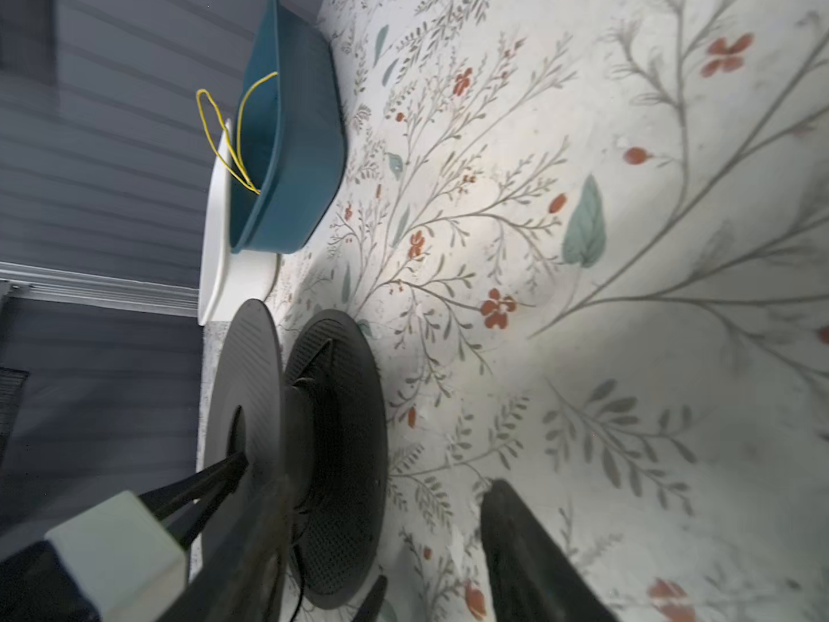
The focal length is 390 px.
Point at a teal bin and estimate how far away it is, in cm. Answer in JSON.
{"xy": [295, 147], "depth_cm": 30.3}
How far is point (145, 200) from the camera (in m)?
0.703
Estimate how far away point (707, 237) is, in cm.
11.3
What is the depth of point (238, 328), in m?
0.304
